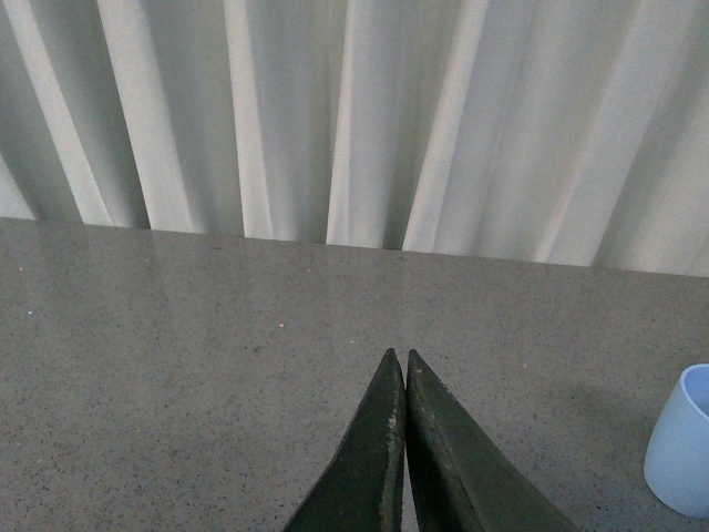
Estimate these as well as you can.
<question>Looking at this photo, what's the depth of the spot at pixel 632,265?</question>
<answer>0.652 m</answer>
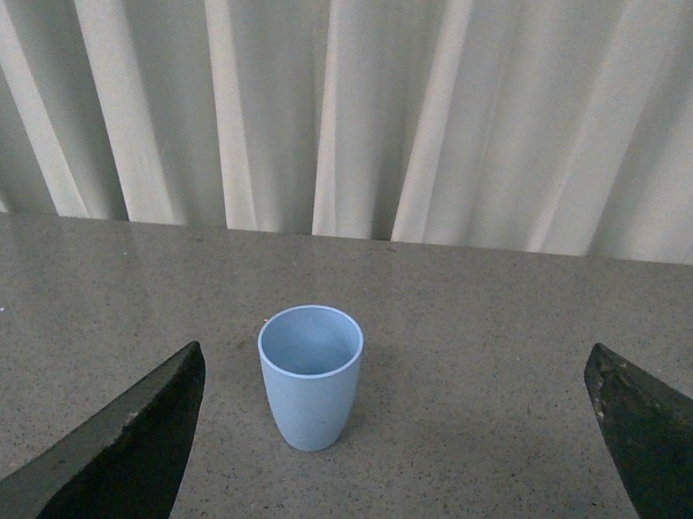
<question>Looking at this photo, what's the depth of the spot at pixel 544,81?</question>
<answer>0.535 m</answer>
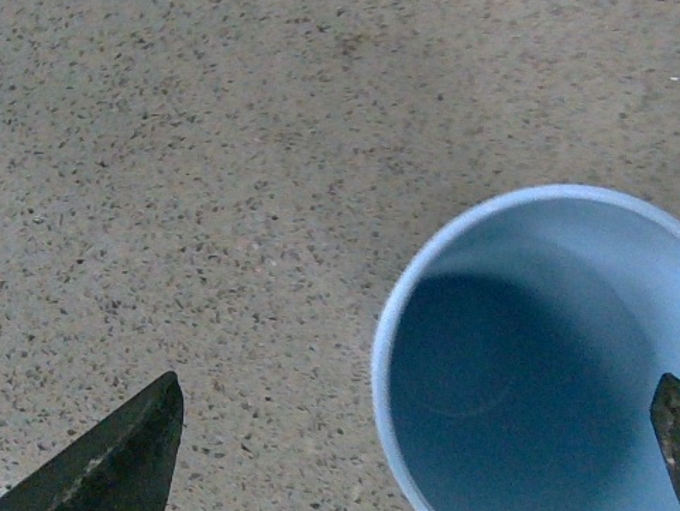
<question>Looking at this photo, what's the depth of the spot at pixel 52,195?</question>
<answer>0.217 m</answer>
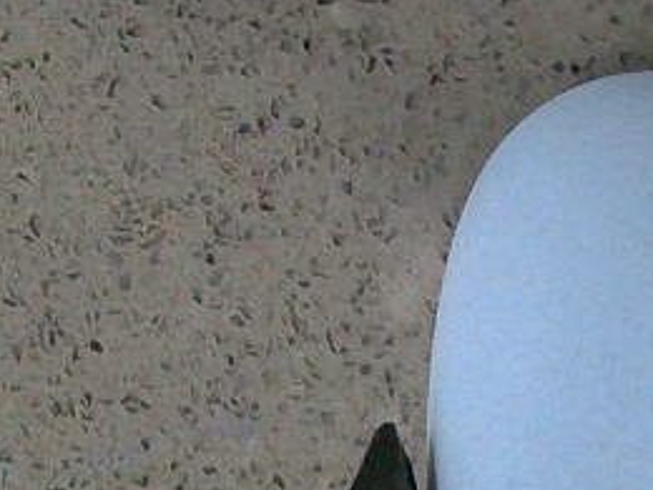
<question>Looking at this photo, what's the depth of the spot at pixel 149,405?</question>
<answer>0.173 m</answer>
